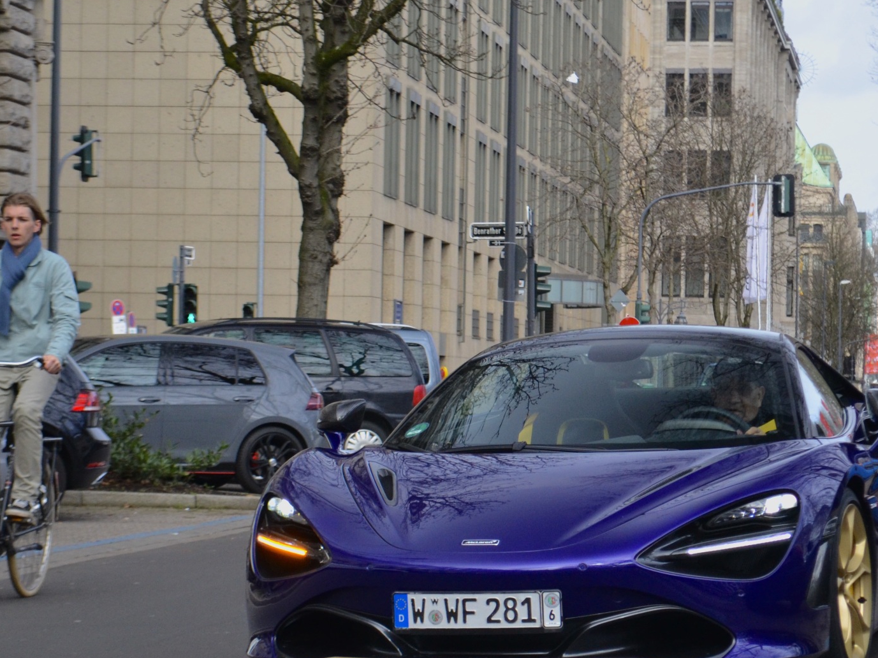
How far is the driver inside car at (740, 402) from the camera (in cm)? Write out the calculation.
Edge pixels: (731, 372), (753, 435)
Real size ≈ 24.9 cm
Apparent size = √((753 - 731)² + (435 - 372)²) = 67 px
Focal length ≈ 2070 px
Distance = focal length · real size / apparent size = 2070 · 24.9 / 67 = 769.3 cm
